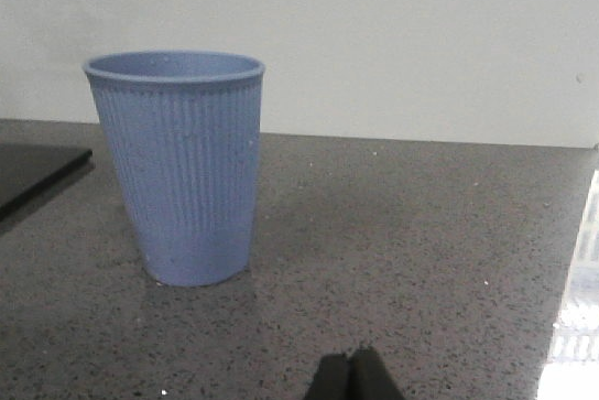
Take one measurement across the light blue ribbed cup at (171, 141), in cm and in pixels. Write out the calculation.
Physical size ≈ 12.3 cm
Edges: (167, 283), (174, 52)
Apparent size = √((174 − 167)² + (283 − 52)²) = 231 px
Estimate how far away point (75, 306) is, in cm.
26.4
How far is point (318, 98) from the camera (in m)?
0.53
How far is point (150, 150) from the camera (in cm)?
23.9
